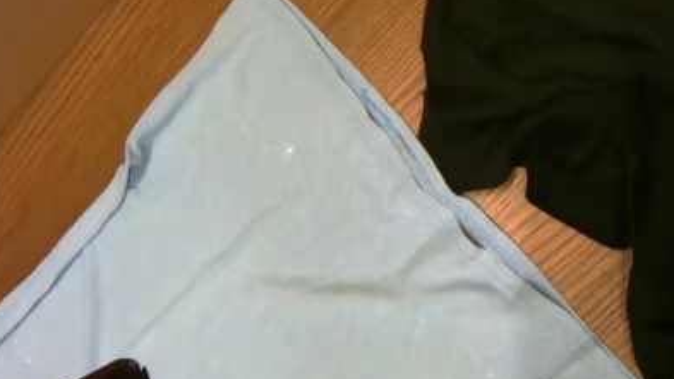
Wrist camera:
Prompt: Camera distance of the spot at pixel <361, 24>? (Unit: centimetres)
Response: Estimated at 42.5 centimetres.

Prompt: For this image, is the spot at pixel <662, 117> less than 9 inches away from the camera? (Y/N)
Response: N

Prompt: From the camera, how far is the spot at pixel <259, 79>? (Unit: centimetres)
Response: It's 45.1 centimetres away.

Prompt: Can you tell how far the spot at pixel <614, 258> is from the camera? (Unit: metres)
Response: Close to 0.345 metres.

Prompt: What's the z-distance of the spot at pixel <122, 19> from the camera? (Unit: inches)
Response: About 20.0 inches from the camera.

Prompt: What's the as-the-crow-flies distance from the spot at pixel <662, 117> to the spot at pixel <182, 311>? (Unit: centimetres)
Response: Around 37.6 centimetres, point to point.

